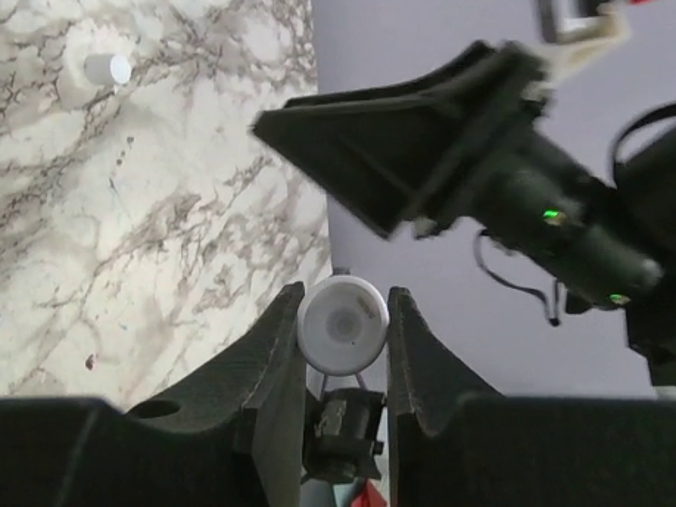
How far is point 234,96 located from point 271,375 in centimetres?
50.1

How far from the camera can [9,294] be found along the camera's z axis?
1.108ft

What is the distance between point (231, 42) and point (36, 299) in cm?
30.2

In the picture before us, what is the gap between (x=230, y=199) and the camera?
0.56 metres

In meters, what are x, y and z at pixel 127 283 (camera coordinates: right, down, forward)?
(-0.153, 0.022, 0.431)

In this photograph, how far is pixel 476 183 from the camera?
261 mm

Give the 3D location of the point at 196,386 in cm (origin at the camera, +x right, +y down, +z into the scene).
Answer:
(-2.0, 1.9, 8.3)

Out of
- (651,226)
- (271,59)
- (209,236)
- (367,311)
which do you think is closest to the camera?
(367,311)

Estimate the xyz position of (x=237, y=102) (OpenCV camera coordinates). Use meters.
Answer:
(-0.097, -0.147, 0.560)

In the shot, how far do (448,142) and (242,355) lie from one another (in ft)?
0.57

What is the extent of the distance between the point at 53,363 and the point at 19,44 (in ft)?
0.62

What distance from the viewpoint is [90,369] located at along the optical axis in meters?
0.40

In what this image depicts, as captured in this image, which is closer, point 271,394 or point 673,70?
point 271,394

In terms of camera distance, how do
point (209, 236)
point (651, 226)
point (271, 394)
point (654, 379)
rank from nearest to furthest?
1. point (271, 394)
2. point (651, 226)
3. point (654, 379)
4. point (209, 236)

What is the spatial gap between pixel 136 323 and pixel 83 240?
0.277ft

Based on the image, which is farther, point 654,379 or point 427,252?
point 427,252

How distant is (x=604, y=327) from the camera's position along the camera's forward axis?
77.3 cm

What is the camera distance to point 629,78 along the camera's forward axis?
0.64 meters

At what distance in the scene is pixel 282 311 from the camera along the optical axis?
12.3 cm

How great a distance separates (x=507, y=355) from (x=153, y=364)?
547mm

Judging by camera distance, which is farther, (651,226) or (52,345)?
(52,345)

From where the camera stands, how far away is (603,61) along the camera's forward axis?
0.65 m

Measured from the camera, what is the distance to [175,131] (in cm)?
47.2
